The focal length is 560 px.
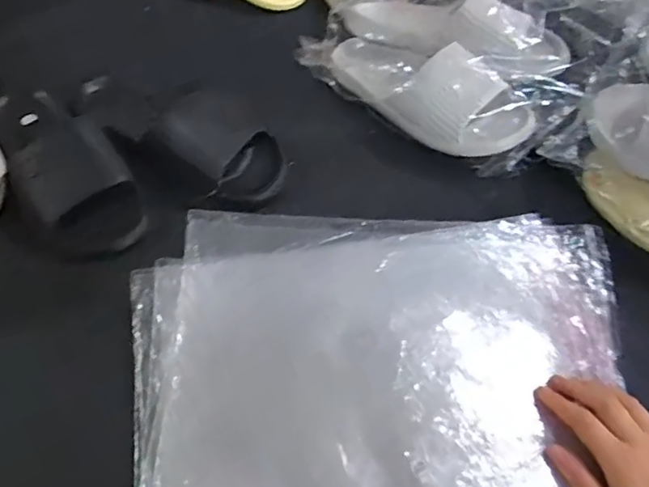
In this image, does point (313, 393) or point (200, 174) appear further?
point (200, 174)

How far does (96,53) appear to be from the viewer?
0.971 metres

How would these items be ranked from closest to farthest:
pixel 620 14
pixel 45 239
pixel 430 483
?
pixel 430 483
pixel 45 239
pixel 620 14

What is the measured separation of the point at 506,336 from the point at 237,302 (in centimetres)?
24.1

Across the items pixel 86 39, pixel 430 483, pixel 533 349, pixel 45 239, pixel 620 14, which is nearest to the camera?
pixel 430 483

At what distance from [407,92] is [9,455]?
0.566 meters

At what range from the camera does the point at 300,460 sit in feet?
1.470

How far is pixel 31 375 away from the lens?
60.2 centimetres

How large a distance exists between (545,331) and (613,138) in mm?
200

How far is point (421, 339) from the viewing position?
0.495 metres

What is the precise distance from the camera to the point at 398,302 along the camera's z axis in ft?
1.671

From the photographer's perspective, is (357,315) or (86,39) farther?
(86,39)

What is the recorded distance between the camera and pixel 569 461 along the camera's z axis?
0.439 meters

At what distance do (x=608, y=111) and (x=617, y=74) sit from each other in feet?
0.230

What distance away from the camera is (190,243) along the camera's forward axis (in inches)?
20.66

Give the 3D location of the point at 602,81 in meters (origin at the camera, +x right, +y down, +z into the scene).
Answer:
(0.301, -0.176, 0.610)

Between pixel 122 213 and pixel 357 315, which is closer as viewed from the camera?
pixel 357 315

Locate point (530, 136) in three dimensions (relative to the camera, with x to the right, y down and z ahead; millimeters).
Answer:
(219, -114, 599)

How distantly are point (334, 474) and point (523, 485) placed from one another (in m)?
0.147

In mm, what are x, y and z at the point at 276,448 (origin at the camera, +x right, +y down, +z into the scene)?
(-39, 165, 451)

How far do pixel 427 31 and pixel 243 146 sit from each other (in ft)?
0.845

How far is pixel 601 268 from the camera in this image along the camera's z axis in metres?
0.515

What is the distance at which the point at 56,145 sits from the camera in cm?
57.8
